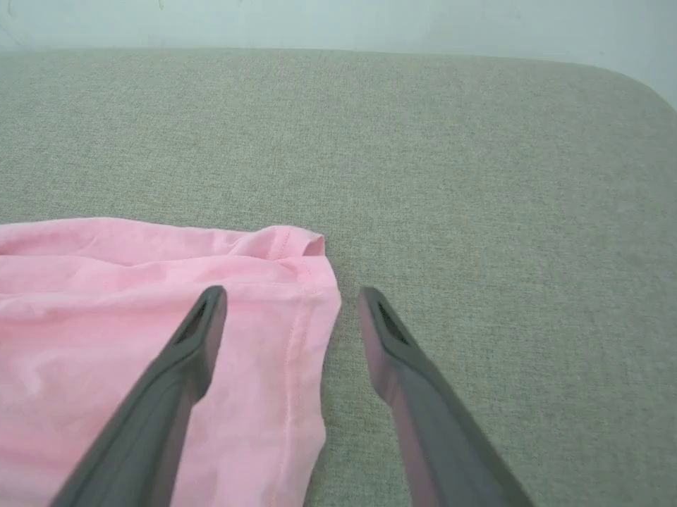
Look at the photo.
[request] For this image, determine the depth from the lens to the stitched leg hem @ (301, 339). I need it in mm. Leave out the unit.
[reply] 168
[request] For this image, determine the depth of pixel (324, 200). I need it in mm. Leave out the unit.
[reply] 229
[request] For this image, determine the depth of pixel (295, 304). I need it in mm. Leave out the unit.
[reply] 174
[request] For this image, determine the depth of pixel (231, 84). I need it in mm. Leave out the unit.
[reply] 296
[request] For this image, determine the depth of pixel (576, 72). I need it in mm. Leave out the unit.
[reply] 368
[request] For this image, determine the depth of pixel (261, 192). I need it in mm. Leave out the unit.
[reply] 227
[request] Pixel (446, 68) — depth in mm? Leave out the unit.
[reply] 342
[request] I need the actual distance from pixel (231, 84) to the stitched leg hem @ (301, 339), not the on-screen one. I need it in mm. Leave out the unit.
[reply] 242
